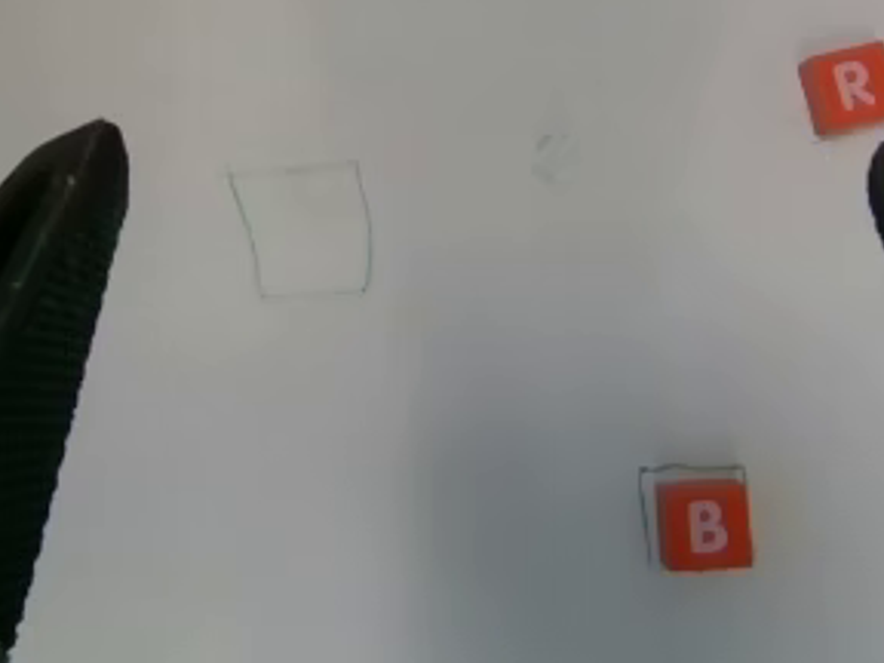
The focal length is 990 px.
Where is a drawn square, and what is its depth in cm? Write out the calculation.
Pixel: (305, 216)
Opposite edges: (297, 167), (308, 292)
Apparent size = sqrt((308 - 297)^2 + (292 - 167)^2) = 125 px
Actual size ≈ 4.8 cm
Distance from the camera = focal length * actual size / apparent size = 990 * 4.8 / 125 = 38.0 cm
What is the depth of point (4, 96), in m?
0.381
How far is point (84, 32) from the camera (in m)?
0.385
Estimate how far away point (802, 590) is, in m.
0.362
